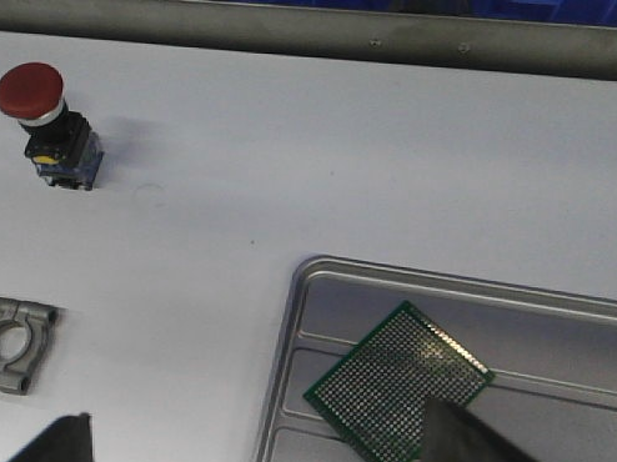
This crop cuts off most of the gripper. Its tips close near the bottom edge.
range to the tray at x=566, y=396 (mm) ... 309
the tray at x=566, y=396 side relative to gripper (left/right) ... right
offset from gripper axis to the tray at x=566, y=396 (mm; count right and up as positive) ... 156, -90
